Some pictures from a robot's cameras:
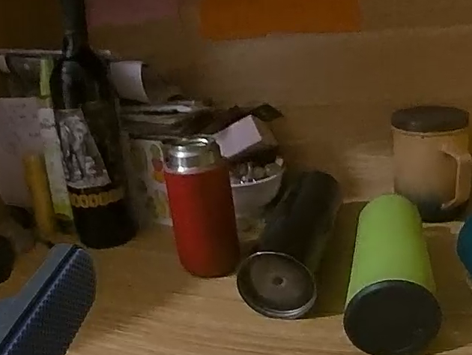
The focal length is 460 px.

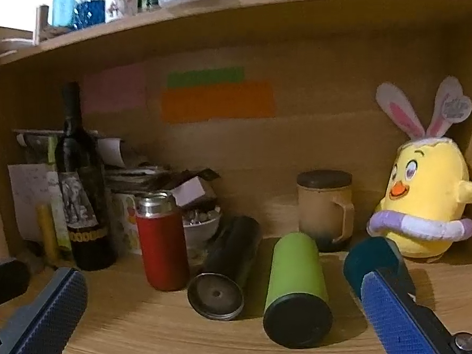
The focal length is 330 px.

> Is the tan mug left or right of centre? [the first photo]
right
